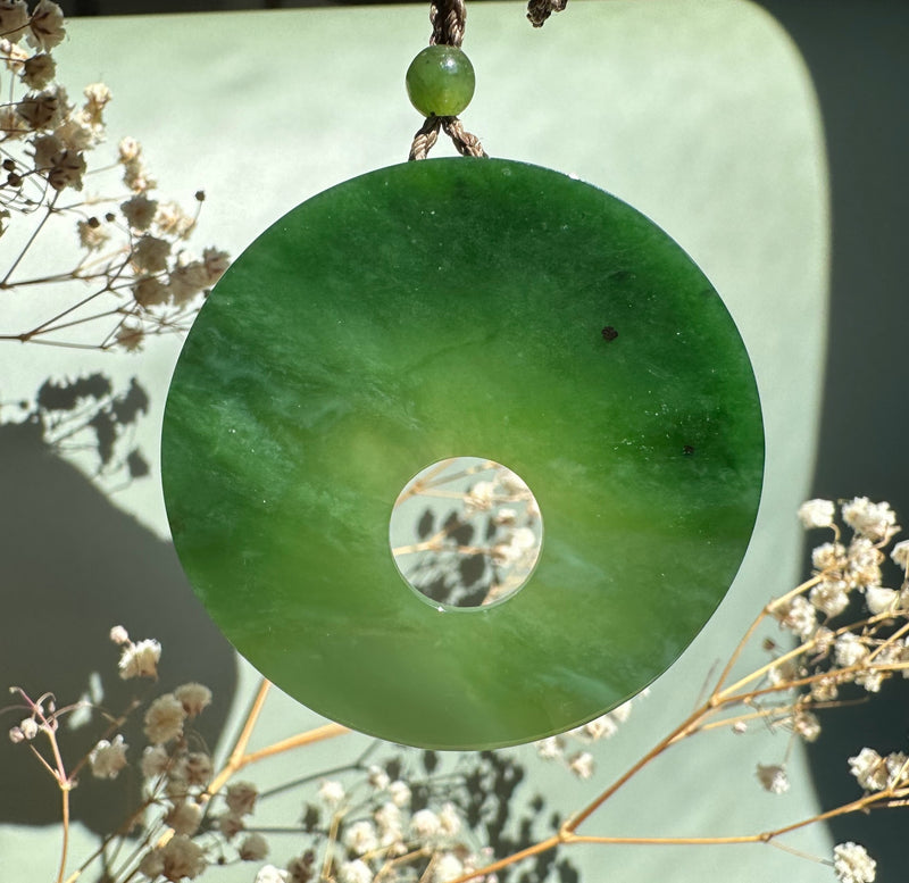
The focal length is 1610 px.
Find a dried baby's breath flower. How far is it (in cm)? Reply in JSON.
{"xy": [869, 518], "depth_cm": 16.4}
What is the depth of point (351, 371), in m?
0.131
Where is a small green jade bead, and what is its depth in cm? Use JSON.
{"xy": [440, 81], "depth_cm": 13.9}
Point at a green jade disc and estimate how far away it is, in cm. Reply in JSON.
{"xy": [431, 385], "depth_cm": 13.1}
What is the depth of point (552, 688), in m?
0.133
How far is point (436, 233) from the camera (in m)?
0.130
